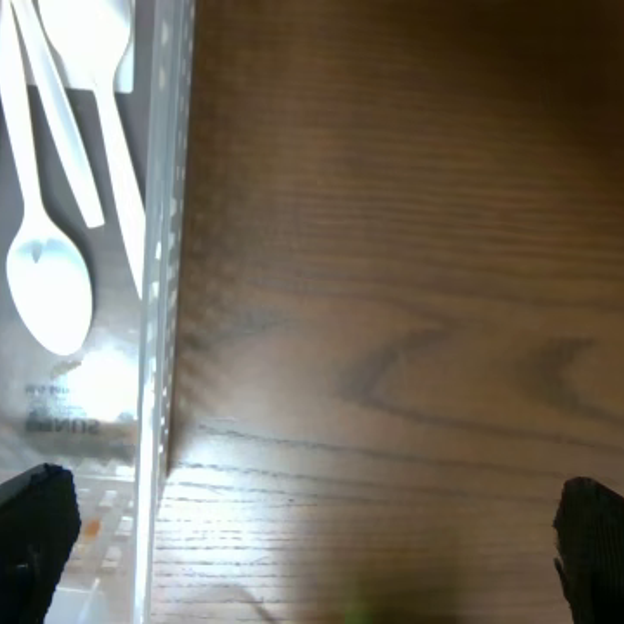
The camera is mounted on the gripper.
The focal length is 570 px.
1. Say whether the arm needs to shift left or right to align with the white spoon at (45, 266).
left
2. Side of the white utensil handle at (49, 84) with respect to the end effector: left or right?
left
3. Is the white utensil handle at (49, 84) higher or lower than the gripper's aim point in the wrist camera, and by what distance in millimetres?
up: 59 mm
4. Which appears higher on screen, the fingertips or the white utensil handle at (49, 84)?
the white utensil handle at (49, 84)
